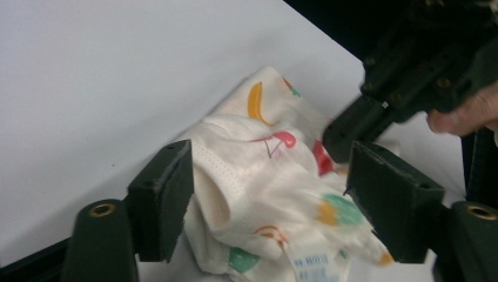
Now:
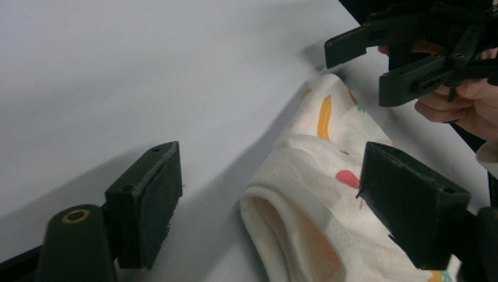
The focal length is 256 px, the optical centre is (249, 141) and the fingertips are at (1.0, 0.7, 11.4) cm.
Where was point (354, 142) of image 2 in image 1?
[289, 121]
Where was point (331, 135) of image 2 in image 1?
[265, 116]
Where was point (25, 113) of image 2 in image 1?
out of view
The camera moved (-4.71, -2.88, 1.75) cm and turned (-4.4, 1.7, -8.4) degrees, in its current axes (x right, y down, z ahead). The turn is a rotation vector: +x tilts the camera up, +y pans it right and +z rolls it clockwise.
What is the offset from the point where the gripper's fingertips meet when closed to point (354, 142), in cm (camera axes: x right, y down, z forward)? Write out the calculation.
Same point in image 1: (289, 121)
Lens distortion: small
With the camera's turn undone = (289, 121) rotated by (4.4, -1.7, 8.4) degrees = (286, 107)
Disparity in x = 286 - 354 = -68 px
Pixels from centre = 286 - 249 = 37 px
Depth = (focal length * move right - pixels from centre * move ahead) / disparity = (256 * (-4.71) - 37 * 1.75) / (-68) = (-1205.76 - 64.75) / (-68) = -1270.51 / (-68) = 18.7 cm
Right of the camera = (x - centre x) * depth / focal length = (354 - 249) * 18.7 / 256 = 7.7 cm
Down from the camera = (y - centre y) * depth / focal length = (142 - 141) * 18.7 / 256 = 0.1 cm
From the fingertips = (right, down, depth) - fingertips = (7.7, 0.1, 18.7) - (1.0, 0.7, 11.4) = (6.7, -0.6, 7.3) cm
Between the fingers? no
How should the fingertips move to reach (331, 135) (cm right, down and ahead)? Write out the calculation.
Same point in image 1: (265, 116)
Lens distortion: small
With the camera's turn undone = (265, 116) rotated by (4.4, -1.7, 8.4) degrees = (262, 98)
Disparity in x = 262 - 331 = -69 px
Pixels from centre = 262 - 249 = 13 px
Depth = (focal length * move right - pixels from centre * move ahead) / disparity = (256 * (-4.71) - 13 * 1.75) / (-69) = (-1205.76 - 22.75) / (-69) = -1228.51 / (-69) = 17.8 cm
Right of the camera = (x - centre x) * depth / focal length = (331 - 249) * 17.8 / 256 = 5.7 cm
Down from the camera = (y - centre y) * depth / focal length = (135 - 141) * 17.8 / 256 = -0.4 cm
From the fingertips = (right, down, depth) - fingertips = (5.7, -0.4, 17.8) - (1.0, 0.7, 11.4) = (4.7, -1.1, 6.4) cm
Between the fingers? no
